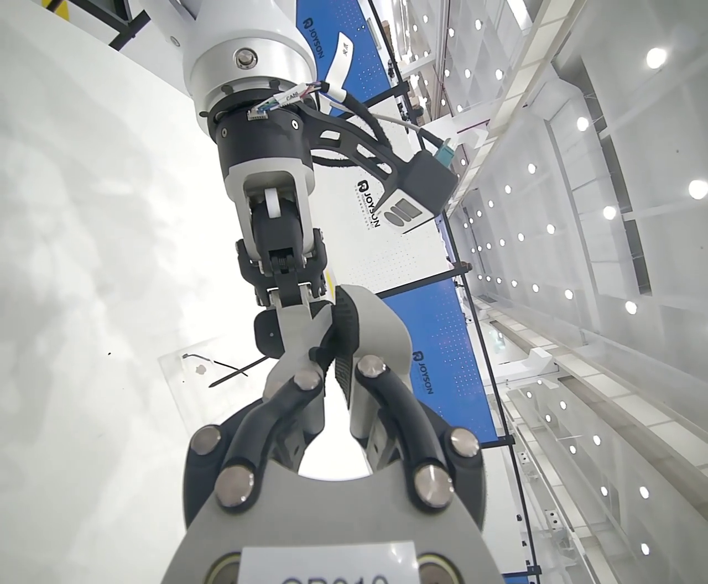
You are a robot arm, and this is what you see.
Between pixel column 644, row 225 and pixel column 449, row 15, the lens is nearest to pixel column 644, row 225.
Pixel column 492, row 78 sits 4.5 meters from the camera.
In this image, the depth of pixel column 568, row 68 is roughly 3.6 meters.
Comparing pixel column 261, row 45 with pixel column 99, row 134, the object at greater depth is pixel column 99, row 134.
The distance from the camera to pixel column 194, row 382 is 0.3 meters.
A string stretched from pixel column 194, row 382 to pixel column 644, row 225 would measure 5.4 meters.
